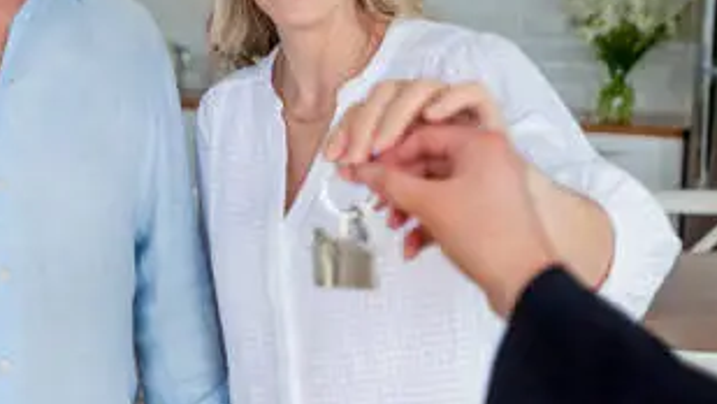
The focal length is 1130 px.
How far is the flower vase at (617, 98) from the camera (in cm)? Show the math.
Edge pixels: (615, 70), (615, 125)
True span ≈ 21.2 cm
Apparent span = 125 − 70 = 55 px
Distance from the camera = focal length × true span ÷ apparent span = 1130 × 21.2 ÷ 55 = 435.6 cm
